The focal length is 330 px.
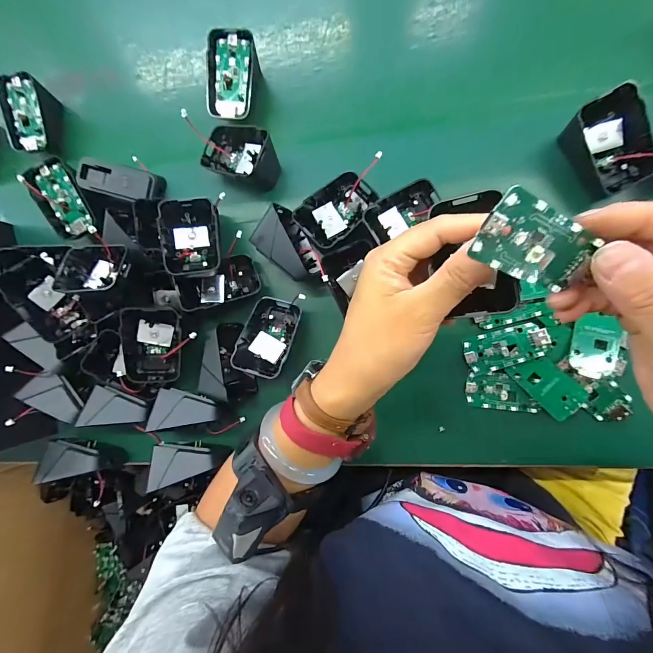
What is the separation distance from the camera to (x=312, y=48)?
320 mm

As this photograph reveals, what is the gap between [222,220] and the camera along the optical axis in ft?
1.037

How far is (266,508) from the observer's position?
0.199m

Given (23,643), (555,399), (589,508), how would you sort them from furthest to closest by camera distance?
(23,643), (589,508), (555,399)

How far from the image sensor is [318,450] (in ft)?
0.711

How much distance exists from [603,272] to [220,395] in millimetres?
259

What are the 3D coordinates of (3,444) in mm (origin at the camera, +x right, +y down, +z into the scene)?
(-286, 105, 289)

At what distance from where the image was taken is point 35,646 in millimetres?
518

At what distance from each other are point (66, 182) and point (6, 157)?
0.173m

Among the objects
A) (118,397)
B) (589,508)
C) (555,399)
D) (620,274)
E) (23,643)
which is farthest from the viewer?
(23,643)

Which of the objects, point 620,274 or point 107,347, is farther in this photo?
point 107,347

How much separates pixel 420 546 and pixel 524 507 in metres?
0.127

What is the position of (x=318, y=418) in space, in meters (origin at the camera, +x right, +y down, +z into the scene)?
(-0.005, 0.057, 0.204)

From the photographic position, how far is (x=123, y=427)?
33.0cm

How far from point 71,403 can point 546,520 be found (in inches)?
16.15

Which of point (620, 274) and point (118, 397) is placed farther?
point (118, 397)

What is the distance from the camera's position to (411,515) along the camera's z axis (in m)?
0.219

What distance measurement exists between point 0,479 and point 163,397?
41.8 cm

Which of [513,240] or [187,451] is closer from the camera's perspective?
[513,240]

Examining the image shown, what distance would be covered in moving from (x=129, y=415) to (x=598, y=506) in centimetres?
53.0

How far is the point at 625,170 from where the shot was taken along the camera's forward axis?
256mm

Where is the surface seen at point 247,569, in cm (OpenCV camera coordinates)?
(-5.5, 17.0, 22.8)

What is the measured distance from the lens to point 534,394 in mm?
267
